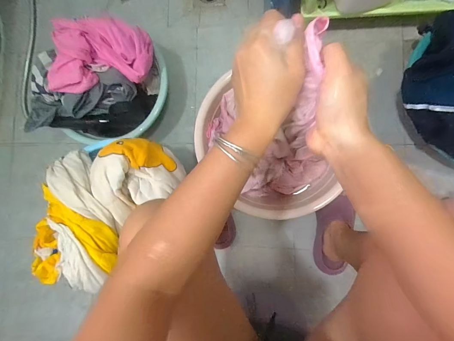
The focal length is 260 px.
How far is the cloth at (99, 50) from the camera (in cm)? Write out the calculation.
Edges: (49, 67), (151, 67)
Real size ≈ 23.7 cm
Size in the image = 151 − 49 = 102 px
Distance = focal length × real size / size in the image = 260 × 23.7 / 102 = 60.4 cm
